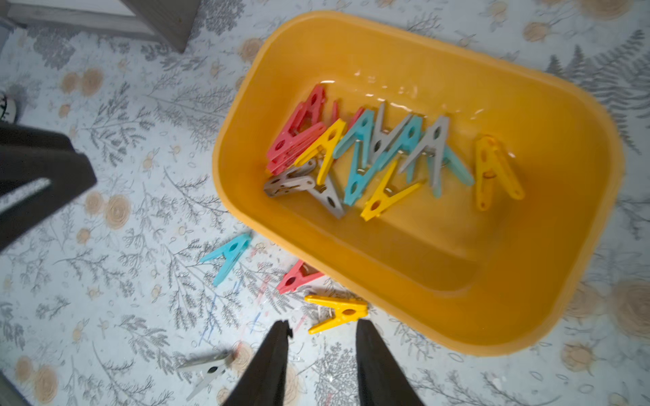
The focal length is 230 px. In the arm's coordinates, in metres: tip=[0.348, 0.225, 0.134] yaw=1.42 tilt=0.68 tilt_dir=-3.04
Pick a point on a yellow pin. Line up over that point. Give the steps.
Yellow pin: pixel (337, 311)
Going straight down, the gripper lands at: (348, 287)
Offset right in the picture ~ -0.008 m
Offset up in the picture ~ -0.017 m
Picture right, in the arm's axes = (cos(yaw), sin(yaw)) = (cos(1.42), sin(1.42)) = (0.150, 0.989)
Picture up, in the arm's axes = (-sin(yaw), cos(yaw)) = (-0.989, 0.150)
Move = offset right * picture right + offset up * picture up = -0.008 * (0.150, 0.989) + (-0.017) * (-0.989, 0.150) = (0.016, -0.010) m
Target = tip + move = (0.348, 0.225) + (0.016, -0.010) = (0.364, 0.215) m
Length of the move = sqrt(0.016**2 + (-0.010)**2) = 0.019 m
Already lined up (within 0.02 m)? 0.019 < 0.02, so yes
